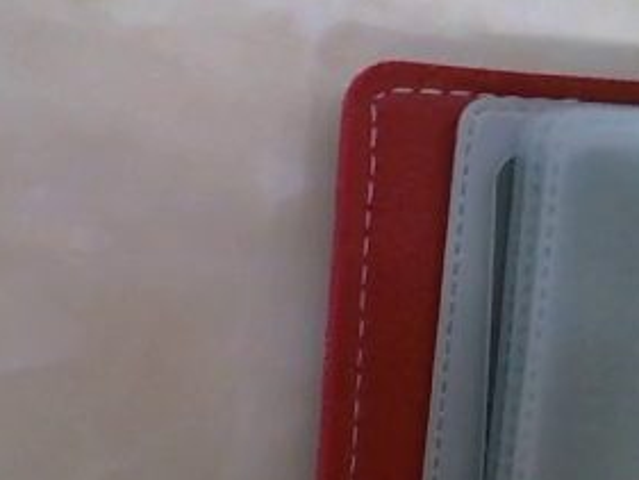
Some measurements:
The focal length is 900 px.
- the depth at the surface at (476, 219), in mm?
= 99
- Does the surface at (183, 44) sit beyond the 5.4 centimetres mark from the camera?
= Yep.
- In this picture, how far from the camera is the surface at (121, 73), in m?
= 0.103
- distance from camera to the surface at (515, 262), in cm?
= 9.8
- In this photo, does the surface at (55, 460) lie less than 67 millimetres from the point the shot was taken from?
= Nope.
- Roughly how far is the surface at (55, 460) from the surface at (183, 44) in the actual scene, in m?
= 0.051
